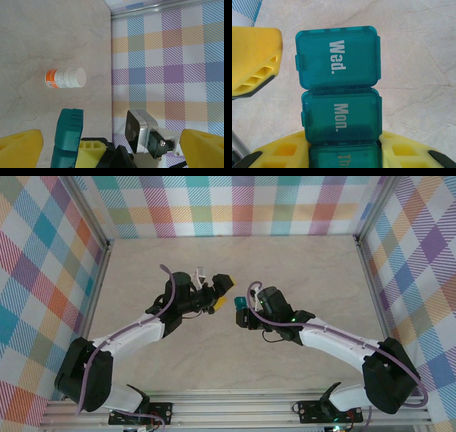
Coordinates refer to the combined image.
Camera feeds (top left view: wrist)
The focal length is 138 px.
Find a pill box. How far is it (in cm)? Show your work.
Location: (68, 135)
Edges: (55, 136), (80, 141)
Size in the image = √((80 − 55)² + (141 − 136)²) = 25 px
Physical size ≈ 2.3 cm
Distance = focal length × physical size / size in the image = 138 × 2.3 / 25 = 12.7 cm
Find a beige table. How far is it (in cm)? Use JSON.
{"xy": [42, 31], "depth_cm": 29.6}
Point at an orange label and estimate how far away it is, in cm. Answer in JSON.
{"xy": [51, 77], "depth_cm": 29.0}
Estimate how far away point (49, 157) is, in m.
0.30
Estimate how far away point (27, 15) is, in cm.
26.4
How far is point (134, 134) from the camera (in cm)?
16.0
